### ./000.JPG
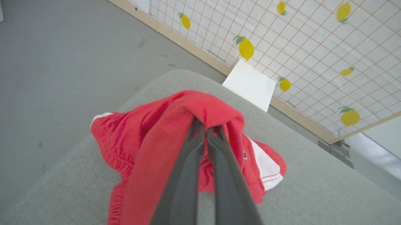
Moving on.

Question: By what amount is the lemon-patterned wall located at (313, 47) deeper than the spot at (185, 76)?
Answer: 23.7 cm

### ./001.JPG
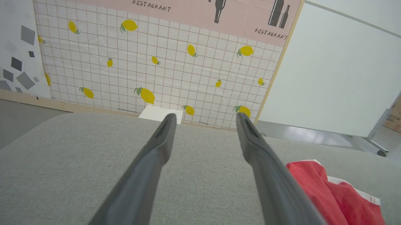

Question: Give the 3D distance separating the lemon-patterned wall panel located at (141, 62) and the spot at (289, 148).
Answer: 74.7 cm

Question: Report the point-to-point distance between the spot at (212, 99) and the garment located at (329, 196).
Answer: 70.0 cm

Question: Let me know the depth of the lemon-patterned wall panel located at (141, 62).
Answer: 78.6 cm

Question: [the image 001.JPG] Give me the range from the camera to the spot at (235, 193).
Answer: 24.1 cm

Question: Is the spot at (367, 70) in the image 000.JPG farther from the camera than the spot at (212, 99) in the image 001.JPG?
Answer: nope

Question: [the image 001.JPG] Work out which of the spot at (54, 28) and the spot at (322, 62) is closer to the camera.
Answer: the spot at (54, 28)

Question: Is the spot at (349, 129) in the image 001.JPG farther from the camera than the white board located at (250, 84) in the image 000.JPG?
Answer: yep

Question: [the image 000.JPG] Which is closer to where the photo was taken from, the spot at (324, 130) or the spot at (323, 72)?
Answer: the spot at (323, 72)

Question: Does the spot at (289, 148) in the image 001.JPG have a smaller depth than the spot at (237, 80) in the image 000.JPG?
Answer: yep

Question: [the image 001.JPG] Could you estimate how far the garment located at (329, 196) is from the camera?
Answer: 21.8 cm

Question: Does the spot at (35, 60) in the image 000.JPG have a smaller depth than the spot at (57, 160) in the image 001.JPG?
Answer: nope

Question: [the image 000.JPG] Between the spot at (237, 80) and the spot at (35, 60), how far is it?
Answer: 87.9 cm

